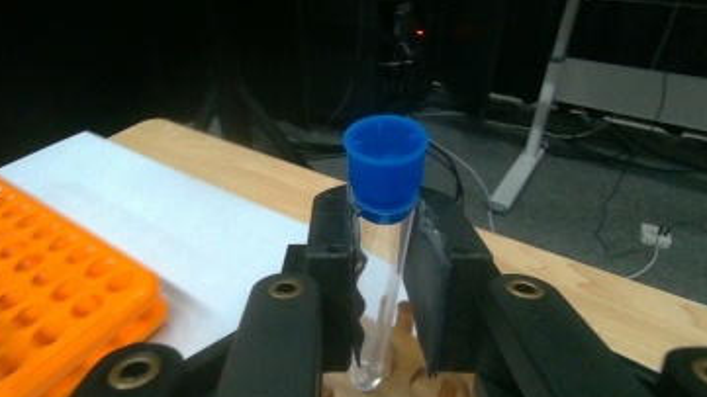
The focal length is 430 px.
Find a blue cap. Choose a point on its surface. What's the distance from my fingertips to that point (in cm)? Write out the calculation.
Where the fingertips would meet: at (371, 225), depth ≈ 11.2 cm
Blue cap: at (386, 137), depth ≈ 7.4 cm
Forward = object depth − fingertip depth = 7.4 − 11.2 = -3.8 cm
Right of the fingertips ≈ 0.0 cm
Down from the fingertips ≈ -1.7 cm
Total distance = √(forward² + right² + down²) = √((-3.8)² + 0.0² + (-1.7)²) = 4.2 cm
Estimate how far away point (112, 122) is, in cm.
127.0
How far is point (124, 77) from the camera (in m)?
1.260
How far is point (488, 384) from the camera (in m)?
0.072
